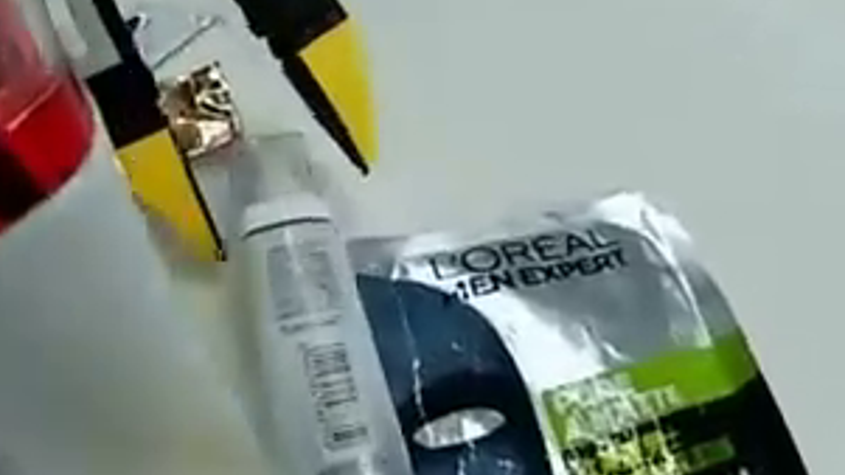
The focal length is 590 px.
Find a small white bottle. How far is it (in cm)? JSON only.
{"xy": [329, 411], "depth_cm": 13.1}
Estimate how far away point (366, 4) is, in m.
0.29
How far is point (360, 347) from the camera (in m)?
0.14
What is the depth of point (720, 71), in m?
0.25
